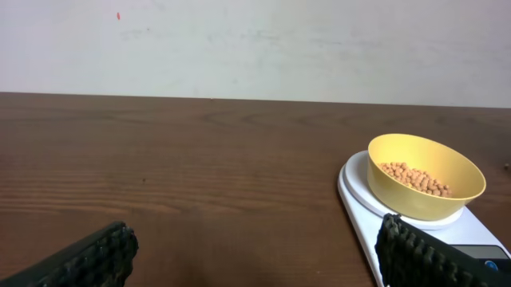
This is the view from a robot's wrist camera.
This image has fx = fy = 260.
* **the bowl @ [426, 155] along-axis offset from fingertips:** 22.4 centimeters
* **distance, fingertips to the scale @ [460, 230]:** 30.5 centimeters
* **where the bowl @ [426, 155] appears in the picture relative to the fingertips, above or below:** above
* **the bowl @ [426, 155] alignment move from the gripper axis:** right 22.0 centimeters, down 8.9 centimeters
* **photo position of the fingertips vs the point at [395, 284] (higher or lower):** higher
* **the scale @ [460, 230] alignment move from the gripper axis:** right 22.7 centimeters, down 14.2 centimeters
